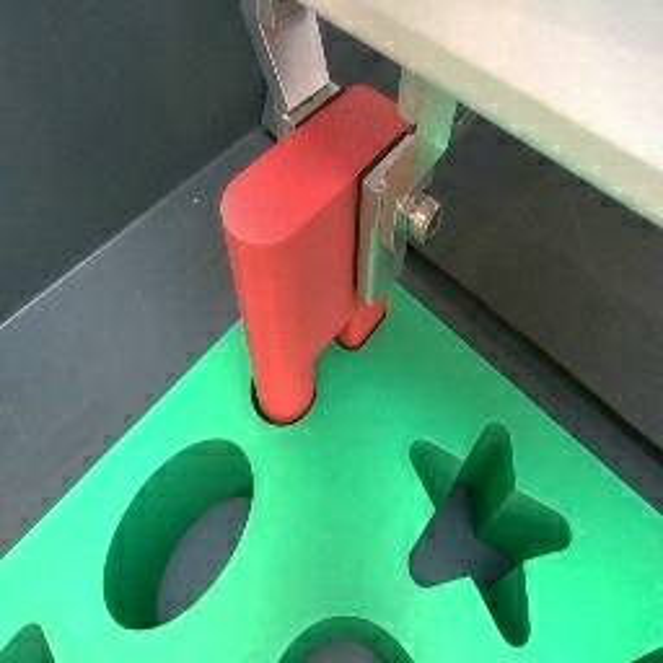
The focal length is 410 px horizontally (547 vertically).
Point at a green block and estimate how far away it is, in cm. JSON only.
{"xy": [343, 495], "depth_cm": 14.2}
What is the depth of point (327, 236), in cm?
11.2
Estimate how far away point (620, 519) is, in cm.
14.0
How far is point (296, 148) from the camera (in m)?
0.11
